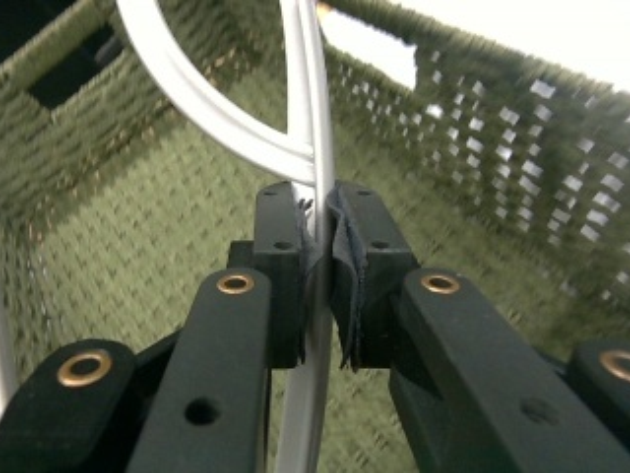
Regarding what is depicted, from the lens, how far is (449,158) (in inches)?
8.87

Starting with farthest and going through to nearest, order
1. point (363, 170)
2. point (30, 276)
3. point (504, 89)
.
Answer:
point (30, 276)
point (363, 170)
point (504, 89)

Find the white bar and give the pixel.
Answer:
(314,188)

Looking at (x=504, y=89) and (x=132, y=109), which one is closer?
(x=504, y=89)

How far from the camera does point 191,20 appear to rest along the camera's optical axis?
1.113ft

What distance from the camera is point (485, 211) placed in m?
0.232

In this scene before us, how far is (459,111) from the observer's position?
19.2 centimetres

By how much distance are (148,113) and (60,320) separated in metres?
0.186

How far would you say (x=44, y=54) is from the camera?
296 mm

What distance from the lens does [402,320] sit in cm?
8.0

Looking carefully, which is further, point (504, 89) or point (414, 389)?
point (504, 89)

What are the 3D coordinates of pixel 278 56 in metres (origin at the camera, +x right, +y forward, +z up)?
(-0.028, 0.325, 0.138)

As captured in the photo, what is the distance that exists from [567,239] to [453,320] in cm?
14.9

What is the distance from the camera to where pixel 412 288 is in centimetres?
7.7

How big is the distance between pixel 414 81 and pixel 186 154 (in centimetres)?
20.1

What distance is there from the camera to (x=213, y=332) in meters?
0.064

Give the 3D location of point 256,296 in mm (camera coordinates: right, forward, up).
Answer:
(-10, 73, -10)

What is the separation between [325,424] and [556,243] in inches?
5.38
